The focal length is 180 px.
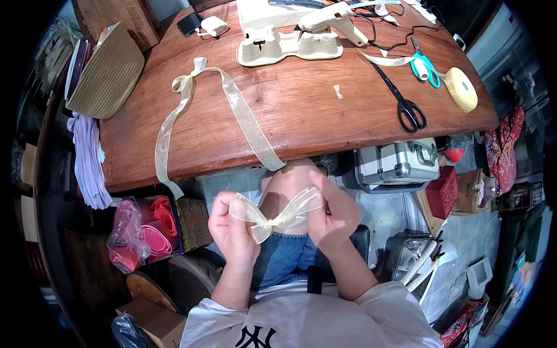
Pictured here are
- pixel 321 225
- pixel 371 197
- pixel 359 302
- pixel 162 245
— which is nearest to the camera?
pixel 321 225

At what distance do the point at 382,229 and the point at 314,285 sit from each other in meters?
0.814

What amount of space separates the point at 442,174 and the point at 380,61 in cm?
78.4

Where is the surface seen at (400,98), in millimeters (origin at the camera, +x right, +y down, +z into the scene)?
(217, -129, 272)

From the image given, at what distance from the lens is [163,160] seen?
286 millimetres

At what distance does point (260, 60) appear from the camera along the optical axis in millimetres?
300

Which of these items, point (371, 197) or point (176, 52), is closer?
point (176, 52)

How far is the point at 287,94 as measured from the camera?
289 mm

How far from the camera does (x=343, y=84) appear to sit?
0.940 feet

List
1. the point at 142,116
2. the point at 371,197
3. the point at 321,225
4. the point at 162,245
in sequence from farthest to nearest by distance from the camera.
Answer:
1. the point at 371,197
2. the point at 162,245
3. the point at 142,116
4. the point at 321,225

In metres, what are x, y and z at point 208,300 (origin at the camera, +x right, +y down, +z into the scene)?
(-0.167, 0.290, 0.280)

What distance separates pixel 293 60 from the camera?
11.95 inches

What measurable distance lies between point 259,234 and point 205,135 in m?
0.192

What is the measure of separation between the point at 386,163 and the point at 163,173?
0.579 metres

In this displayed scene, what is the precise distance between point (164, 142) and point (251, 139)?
18.4cm

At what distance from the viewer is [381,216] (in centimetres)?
95.8

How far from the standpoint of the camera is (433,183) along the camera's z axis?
0.703 m

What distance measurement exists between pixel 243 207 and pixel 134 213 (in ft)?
2.816

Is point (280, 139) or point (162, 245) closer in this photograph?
point (280, 139)

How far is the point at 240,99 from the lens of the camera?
28.9 centimetres

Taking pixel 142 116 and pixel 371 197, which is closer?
pixel 142 116

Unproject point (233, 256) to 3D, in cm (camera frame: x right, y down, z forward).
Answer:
(-6.7, 11.4, 20.2)

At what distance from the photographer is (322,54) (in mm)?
292
